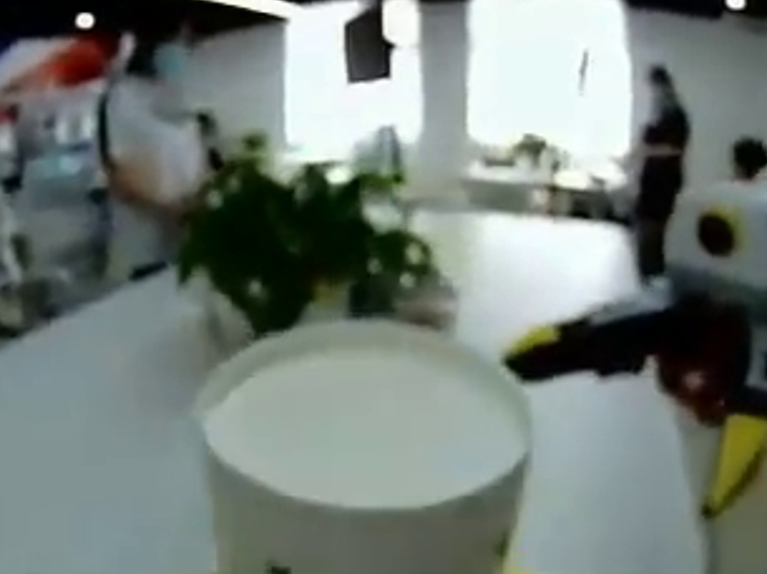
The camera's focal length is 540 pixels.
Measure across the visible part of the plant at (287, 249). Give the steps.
True span ≈ 39.3 cm
Edges: (186, 232), (431, 273)
Span in the image = √((431 - 186)² + (273 - 232)²) = 248 px
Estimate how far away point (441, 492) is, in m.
0.069
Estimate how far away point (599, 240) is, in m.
1.517
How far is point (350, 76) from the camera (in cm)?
212.4
